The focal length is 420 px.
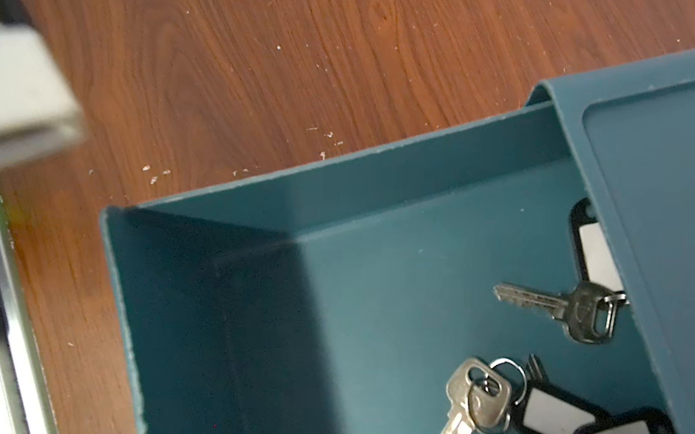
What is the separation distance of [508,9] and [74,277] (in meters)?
0.458

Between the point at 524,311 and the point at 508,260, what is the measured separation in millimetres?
23

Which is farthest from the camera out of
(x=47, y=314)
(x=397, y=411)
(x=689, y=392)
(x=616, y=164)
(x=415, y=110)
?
(x=415, y=110)

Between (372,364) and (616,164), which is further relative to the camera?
(372,364)

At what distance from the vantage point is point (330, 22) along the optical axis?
429mm

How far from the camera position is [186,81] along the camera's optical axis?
40.5cm

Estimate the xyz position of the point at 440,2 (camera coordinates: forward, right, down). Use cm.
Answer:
(43.8, 9.9, -20.6)

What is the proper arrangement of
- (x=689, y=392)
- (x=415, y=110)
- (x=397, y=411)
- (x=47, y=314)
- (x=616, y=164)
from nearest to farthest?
(x=689, y=392) → (x=616, y=164) → (x=397, y=411) → (x=47, y=314) → (x=415, y=110)

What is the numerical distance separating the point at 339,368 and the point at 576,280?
0.117 metres

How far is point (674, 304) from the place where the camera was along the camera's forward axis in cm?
11.9

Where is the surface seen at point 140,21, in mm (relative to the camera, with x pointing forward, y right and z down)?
(424, -182, -163)

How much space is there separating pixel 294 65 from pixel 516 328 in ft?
1.043

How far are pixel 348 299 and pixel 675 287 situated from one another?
12.9 cm

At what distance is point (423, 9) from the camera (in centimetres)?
43.5

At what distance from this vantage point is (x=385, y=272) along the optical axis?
0.196 metres

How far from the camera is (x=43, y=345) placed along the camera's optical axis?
335mm

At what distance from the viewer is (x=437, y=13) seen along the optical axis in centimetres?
43.4

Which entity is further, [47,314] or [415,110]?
[415,110]

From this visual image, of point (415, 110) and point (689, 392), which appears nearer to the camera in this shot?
point (689, 392)

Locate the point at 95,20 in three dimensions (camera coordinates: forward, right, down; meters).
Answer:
(0.423, -0.217, -0.160)

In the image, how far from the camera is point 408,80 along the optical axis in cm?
40.9

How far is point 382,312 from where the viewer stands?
0.191 meters

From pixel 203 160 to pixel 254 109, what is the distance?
6.2 centimetres
